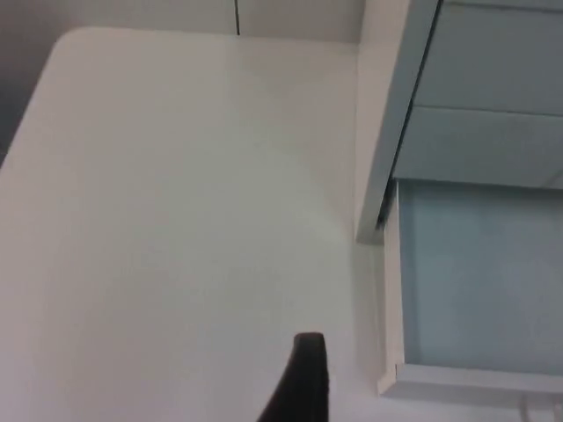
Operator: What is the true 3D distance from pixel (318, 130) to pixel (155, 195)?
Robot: ~0.188 m.
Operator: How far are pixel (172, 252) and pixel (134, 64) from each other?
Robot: ~0.265 m.
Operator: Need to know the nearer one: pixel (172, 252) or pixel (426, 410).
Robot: Pixel (426, 410).
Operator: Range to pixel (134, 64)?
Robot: ~0.635 m.
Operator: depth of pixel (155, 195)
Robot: ~0.530 m.
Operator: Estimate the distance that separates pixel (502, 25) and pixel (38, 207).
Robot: ~0.428 m.
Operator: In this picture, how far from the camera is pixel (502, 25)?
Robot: ~0.299 m.
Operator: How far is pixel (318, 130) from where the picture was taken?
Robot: ~0.585 m.
